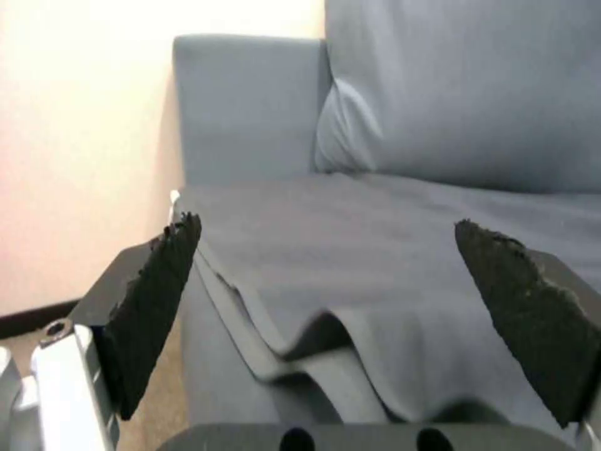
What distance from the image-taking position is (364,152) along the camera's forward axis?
75.6cm

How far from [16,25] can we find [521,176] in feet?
3.763

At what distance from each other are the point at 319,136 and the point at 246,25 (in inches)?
14.26

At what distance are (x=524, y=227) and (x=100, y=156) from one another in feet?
3.237

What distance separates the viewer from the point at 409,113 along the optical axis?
2.159 ft

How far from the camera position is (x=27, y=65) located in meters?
0.771

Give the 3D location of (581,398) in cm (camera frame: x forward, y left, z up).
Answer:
(7.3, -6.8, -3.1)

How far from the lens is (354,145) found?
77.8 cm

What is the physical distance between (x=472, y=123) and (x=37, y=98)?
3.380ft

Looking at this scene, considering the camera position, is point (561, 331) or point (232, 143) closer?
point (561, 331)

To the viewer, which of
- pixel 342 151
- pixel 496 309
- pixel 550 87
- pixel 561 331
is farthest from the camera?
pixel 342 151

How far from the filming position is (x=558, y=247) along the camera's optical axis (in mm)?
314

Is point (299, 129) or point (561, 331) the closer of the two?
point (561, 331)

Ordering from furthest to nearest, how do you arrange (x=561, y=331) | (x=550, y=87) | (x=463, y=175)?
(x=463, y=175), (x=550, y=87), (x=561, y=331)

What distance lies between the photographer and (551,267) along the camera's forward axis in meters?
0.088

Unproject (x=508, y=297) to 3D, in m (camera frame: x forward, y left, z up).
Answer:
(0.095, -0.065, -0.016)

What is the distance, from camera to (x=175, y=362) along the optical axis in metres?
0.706

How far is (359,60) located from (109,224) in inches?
31.28

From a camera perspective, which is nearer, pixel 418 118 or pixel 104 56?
pixel 418 118

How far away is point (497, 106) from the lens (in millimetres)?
529

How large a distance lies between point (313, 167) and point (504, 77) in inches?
20.29

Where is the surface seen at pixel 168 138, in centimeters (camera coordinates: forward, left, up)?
(92.5, 40.1, 20.2)

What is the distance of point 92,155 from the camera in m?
0.856
